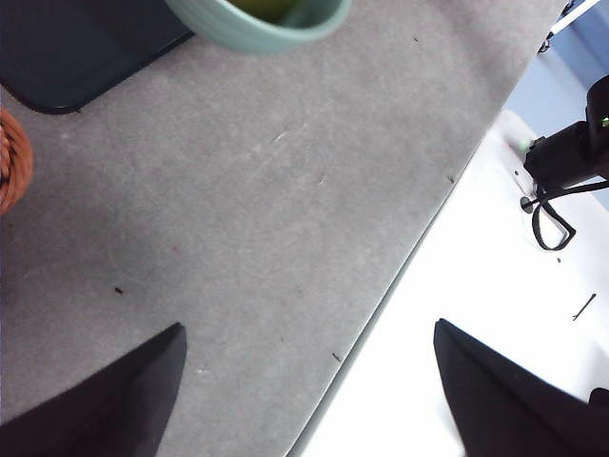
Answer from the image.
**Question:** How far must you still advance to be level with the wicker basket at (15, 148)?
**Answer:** 10.7 cm

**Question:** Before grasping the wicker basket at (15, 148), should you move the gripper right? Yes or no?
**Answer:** no

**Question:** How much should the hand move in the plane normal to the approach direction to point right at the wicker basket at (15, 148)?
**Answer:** 14.5 cm left; 3.4 cm up

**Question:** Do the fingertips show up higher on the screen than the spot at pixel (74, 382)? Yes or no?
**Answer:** yes

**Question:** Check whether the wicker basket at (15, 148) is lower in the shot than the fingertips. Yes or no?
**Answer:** no

